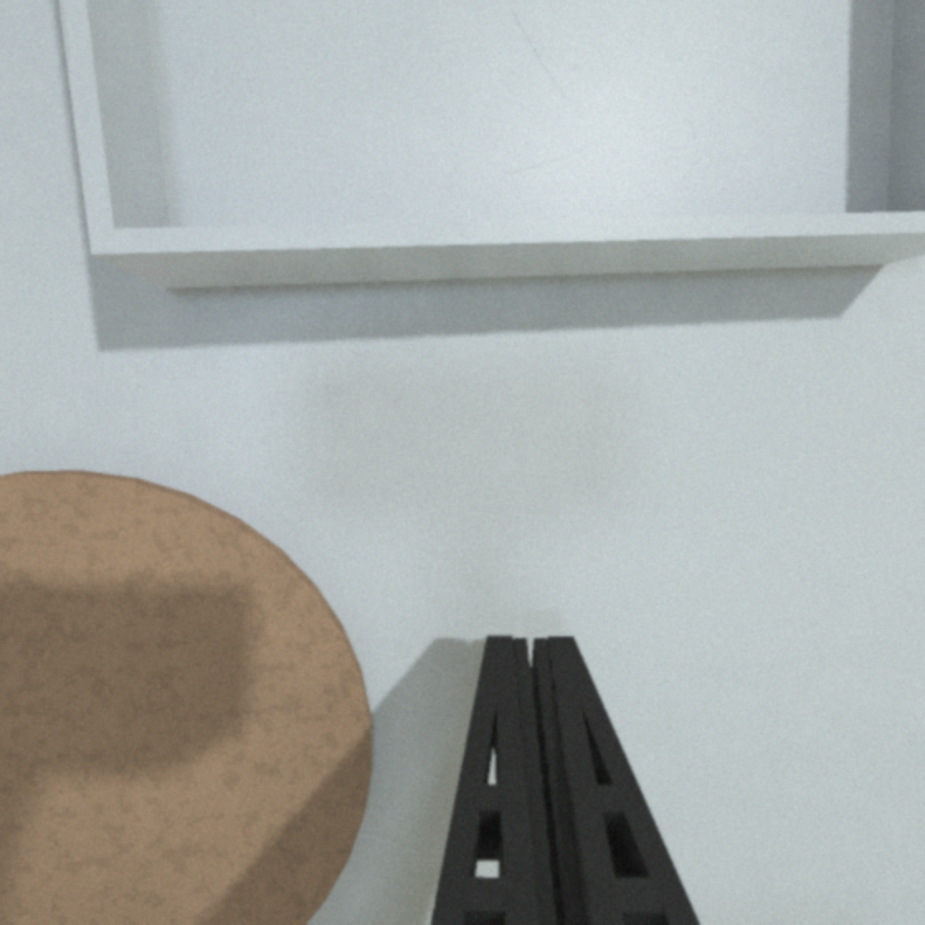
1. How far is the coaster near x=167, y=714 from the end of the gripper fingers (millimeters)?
60 millimeters
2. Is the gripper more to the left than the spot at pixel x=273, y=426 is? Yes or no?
no
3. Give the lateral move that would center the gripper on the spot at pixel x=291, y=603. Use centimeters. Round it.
4 centimeters to the left
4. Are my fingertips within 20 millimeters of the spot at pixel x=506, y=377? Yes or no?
no
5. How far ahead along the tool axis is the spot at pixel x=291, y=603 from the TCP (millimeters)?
8 millimeters
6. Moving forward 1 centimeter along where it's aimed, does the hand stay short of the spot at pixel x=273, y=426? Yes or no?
yes
